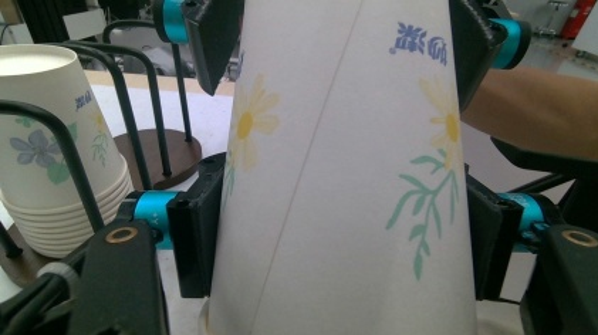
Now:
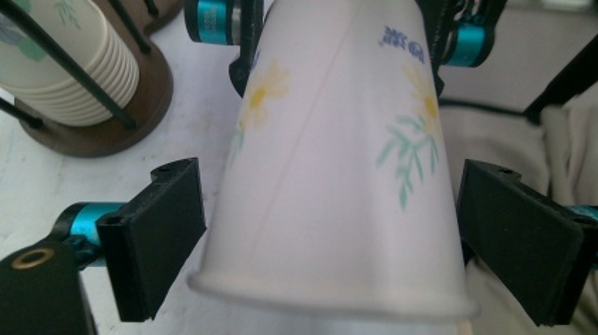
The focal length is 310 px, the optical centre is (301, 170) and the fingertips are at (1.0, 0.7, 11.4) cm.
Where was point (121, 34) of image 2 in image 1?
[134, 181]
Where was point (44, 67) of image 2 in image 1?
[59, 191]
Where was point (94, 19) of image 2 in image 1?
[119, 163]
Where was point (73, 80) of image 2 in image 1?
[80, 205]
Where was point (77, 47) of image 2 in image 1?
[96, 179]
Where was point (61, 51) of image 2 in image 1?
[84, 177]
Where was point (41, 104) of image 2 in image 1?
[34, 227]
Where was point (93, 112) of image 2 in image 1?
[79, 243]
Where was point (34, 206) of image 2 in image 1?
out of view
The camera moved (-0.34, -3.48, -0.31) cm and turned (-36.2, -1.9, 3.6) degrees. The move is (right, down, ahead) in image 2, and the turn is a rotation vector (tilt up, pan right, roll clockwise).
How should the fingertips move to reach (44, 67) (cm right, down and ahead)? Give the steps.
Match in image 1: (59, 191)
Lens distortion: small
Without the rotation = (59, 191) rotated by (36.2, 1.9, -3.6) degrees = (34, -5)
Disparity in y = -5 - 67 = -72 px
Pixels from centre = -5 - 170 = -175 px
Depth = (focal length · move down - pixels from centre · move ahead) / disparity = (310 · (-3.48) - (-175) · (-0.31)) / (-72) = (-1078.8 - 54.25) / (-72) = -1133.05 / (-72) = 15.7 cm
Right of the camera ≈ -13.2 cm
Down from the camera ≈ -5.3 cm
From the fingertips = (right, down, depth) - fingertips = (-13.2, -5.3, 15.7) - (1.0, 0.7, 11.4) = (-14.2, -6.0, 4.3) cm
Would the fingertips close on that exact spot? no
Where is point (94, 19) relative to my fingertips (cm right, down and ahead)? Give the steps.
Match in image 1: (119, 163)
Lens distortion: small
Without the rotation = (119, 163) rotated by (36.2, 1.9, -3.6) degrees = (84, -49)
Disparity in y = -49 - 19 = -68 px
Pixels from centre = -49 - 170 = -219 px
Depth = (focal length · move down - pixels from centre · move ahead) / disparity = (310 · (-3.48) - (-219) · (-0.31)) / (-68) = (-1078.8 - 67.89) / (-68) = -1146.69 / (-68) = 16.9 cm
Right of the camera ≈ -11.4 cm
Down from the camera ≈ -8.4 cm
From the fingertips = (right, down, depth) - fingertips = (-11.4, -8.4, 16.9) - (1.0, 0.7, 11.4) = (-12.4, -9.1, 5.5) cm
Would the fingertips close on that exact spot? no
